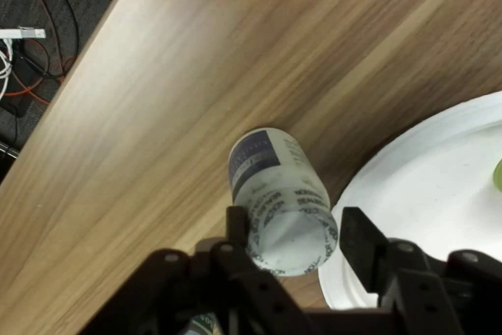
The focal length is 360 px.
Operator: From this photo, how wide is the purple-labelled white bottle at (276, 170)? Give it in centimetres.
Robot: 3.6 cm.
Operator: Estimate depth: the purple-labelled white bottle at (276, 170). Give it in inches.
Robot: 6.5 in.
